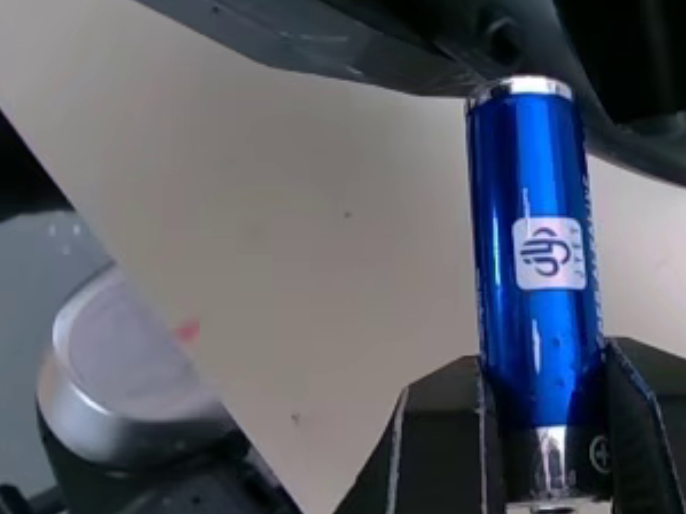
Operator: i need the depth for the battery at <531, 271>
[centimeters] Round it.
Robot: 9
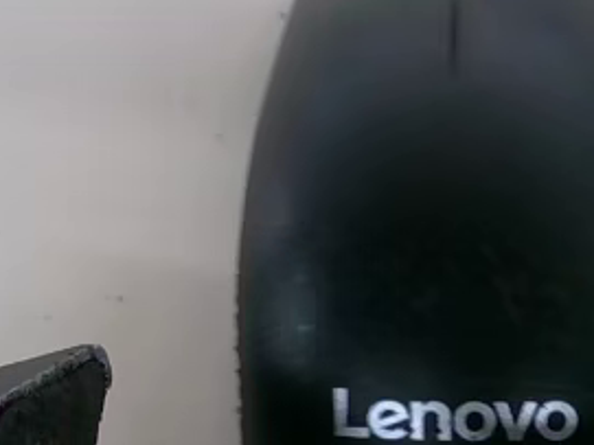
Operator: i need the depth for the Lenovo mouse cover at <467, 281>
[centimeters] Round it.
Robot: 10
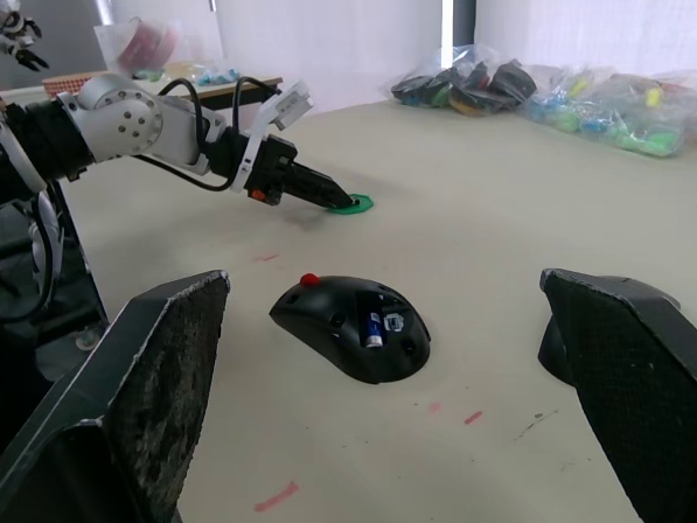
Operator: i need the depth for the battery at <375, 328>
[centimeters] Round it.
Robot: 26
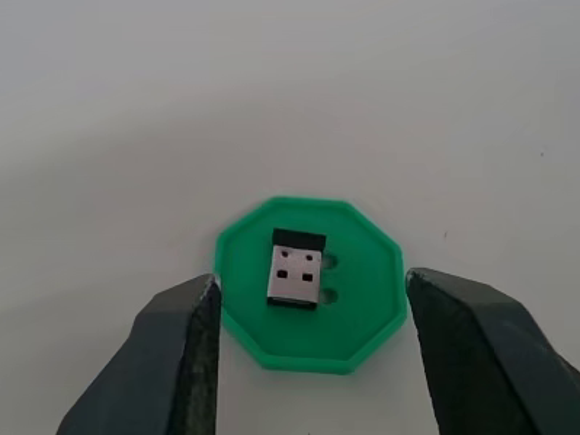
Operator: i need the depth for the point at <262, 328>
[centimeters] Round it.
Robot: 13
